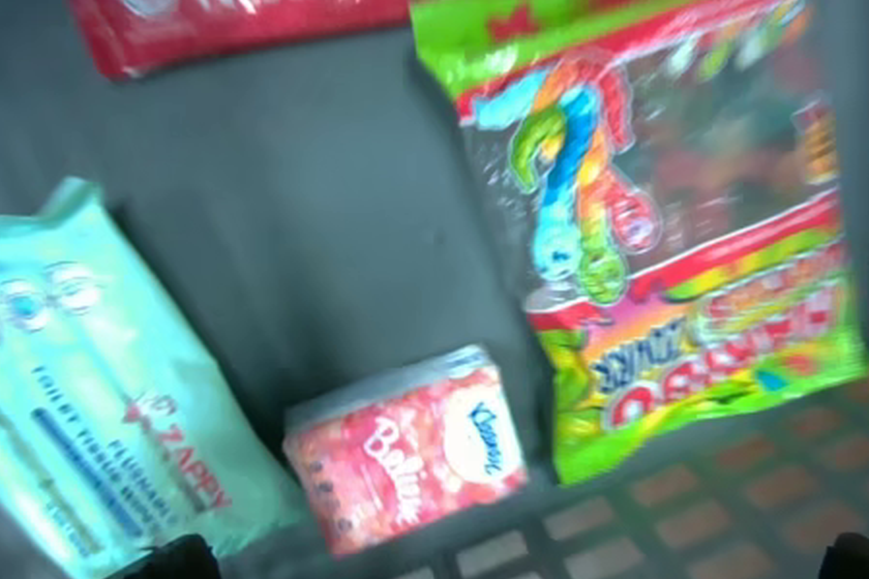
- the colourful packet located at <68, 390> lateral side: left
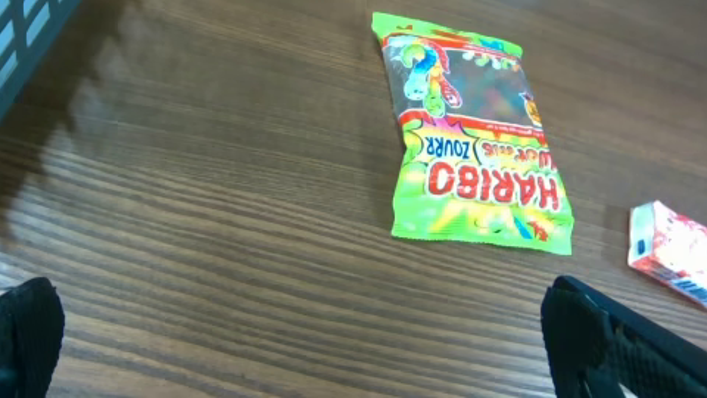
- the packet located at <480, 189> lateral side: right
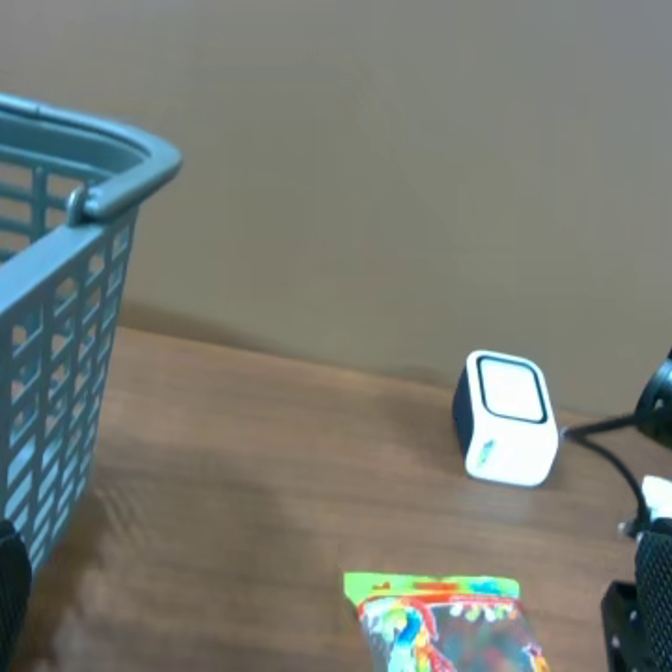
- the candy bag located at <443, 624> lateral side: right
